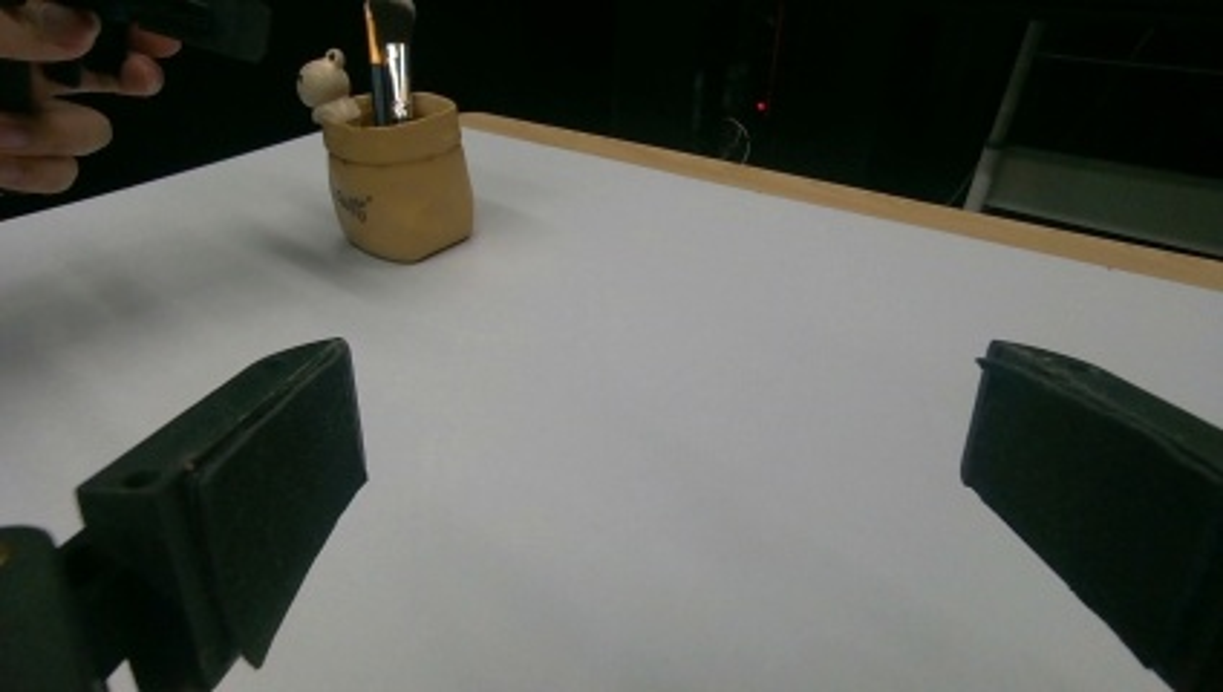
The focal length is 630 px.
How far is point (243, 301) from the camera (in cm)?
32.5
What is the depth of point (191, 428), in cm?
6.4
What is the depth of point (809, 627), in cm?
17.1
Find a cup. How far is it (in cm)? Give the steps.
Pixel: (396, 165)
Opposite edges: (391, 126), (411, 260)
Apparent size = √((411 − 391)² + (260 − 126)²) = 135 px
True size ≈ 7.2 cm
Depth = focal length × true size ÷ apparent size = 630 × 7.2 ÷ 135 = 33.6 cm
